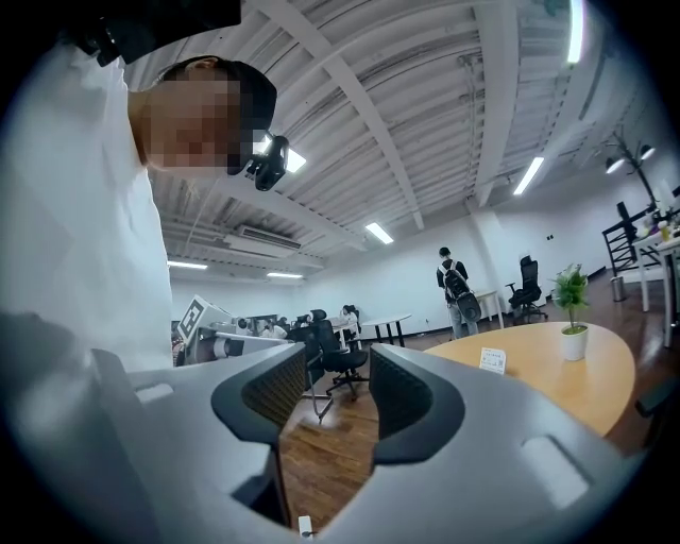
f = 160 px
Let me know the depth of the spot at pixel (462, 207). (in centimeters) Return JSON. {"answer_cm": 346.1}
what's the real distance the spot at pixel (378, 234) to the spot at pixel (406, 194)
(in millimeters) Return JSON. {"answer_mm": 921}
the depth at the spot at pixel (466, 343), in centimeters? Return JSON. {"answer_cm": 78.9}
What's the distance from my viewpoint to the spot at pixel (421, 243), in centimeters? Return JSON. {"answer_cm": 403.5}
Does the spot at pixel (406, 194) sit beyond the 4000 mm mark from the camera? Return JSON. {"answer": false}
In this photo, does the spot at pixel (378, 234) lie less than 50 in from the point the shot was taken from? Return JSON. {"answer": false}
